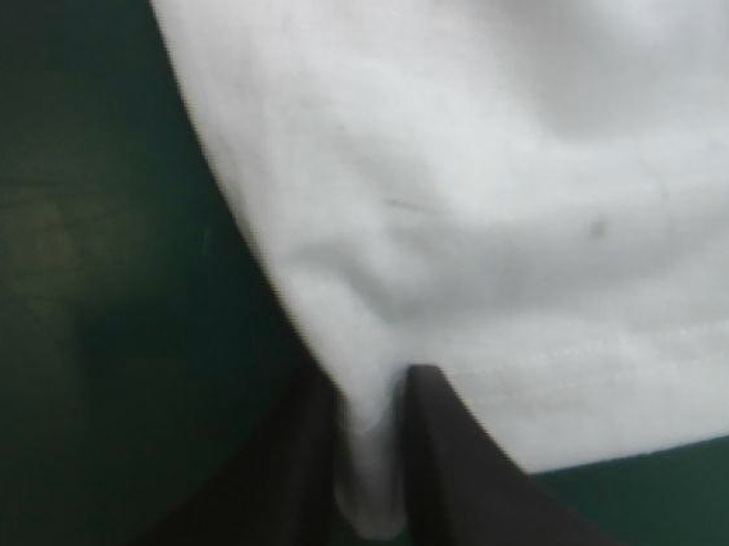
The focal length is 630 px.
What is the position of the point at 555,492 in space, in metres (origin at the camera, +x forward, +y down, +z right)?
(0.131, 0.044, 0.038)

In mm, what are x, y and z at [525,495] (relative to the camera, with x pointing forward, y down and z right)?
(76, 26, 19)

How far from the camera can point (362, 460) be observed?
11.3 centimetres

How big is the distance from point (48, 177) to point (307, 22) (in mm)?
50

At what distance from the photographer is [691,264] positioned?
0.119 m

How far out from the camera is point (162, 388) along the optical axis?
0.388 ft

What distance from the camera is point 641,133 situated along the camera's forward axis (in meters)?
0.114

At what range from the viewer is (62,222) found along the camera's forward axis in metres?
0.109

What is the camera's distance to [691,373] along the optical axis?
0.125m

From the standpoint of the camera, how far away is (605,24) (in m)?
0.105

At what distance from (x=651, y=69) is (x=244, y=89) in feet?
0.230

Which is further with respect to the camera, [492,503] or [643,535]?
[643,535]

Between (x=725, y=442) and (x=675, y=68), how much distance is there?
7.5 centimetres

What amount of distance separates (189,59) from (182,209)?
0.082 ft

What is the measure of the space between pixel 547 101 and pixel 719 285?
0.049m

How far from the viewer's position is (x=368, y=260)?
4.30 inches

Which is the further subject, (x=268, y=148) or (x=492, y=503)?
(x=268, y=148)

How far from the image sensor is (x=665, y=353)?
12.4 cm

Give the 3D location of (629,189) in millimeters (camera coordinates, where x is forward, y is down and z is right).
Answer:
(113, -15, 47)
